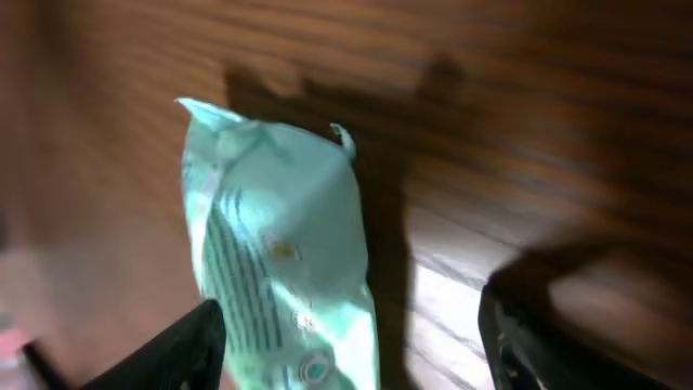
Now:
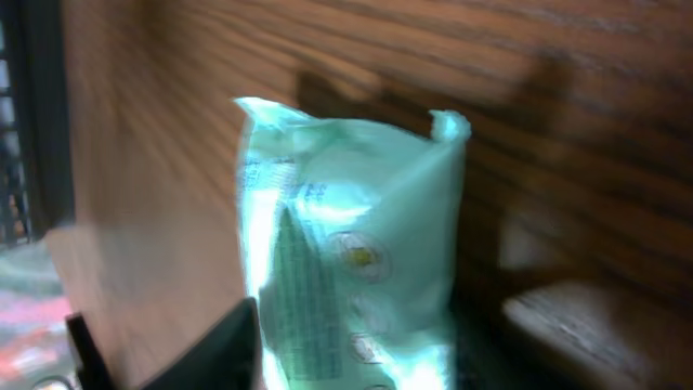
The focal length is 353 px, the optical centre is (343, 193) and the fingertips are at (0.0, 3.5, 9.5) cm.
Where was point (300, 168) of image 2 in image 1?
[222, 175]
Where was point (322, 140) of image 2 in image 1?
[244, 146]
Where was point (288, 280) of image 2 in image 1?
[224, 268]
